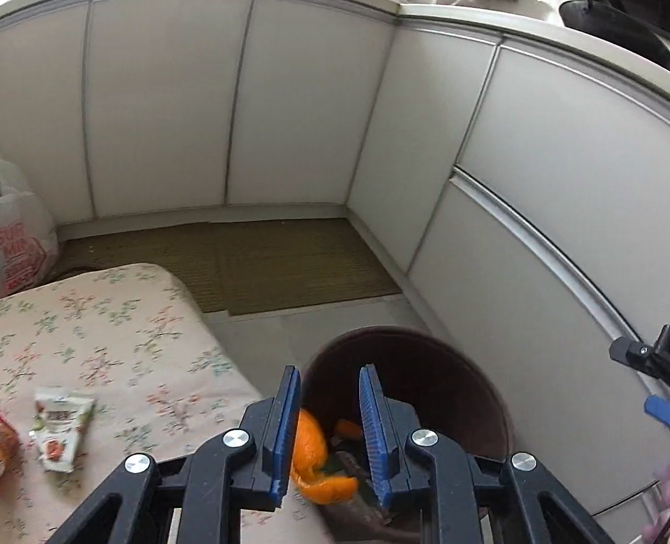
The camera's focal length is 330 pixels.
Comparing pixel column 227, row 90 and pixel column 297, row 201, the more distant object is pixel column 297, row 201.
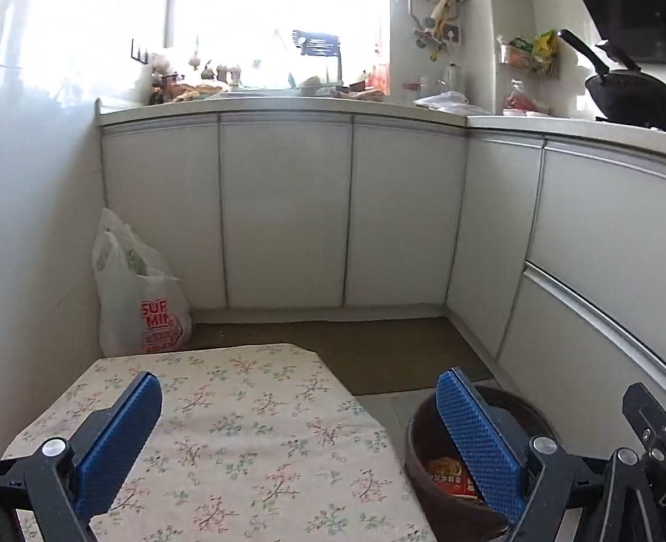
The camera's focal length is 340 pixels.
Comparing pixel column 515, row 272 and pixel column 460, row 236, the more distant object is pixel column 460, row 236.
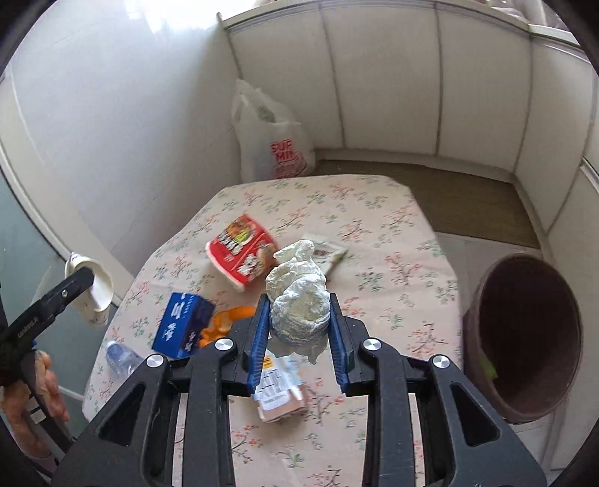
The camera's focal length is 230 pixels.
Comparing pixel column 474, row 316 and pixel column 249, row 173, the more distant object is pixel column 249, row 173.
